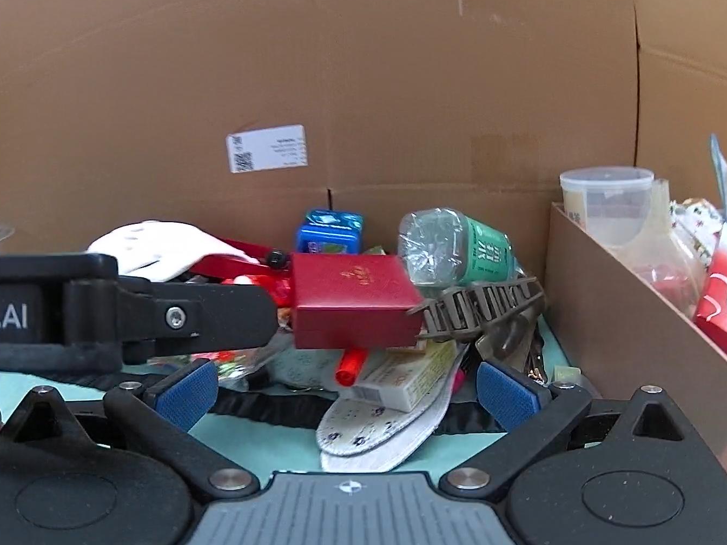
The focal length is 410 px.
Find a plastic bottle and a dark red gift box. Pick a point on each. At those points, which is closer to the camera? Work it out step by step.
Plastic bottle: pixel (445, 249), depth ≈ 27.8 cm
Dark red gift box: pixel (349, 300), depth ≈ 24.6 cm
Compare the depths: 24.6 < 27.8
Closer: dark red gift box
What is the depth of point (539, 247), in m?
0.395
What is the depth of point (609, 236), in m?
0.285
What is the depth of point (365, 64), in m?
0.344
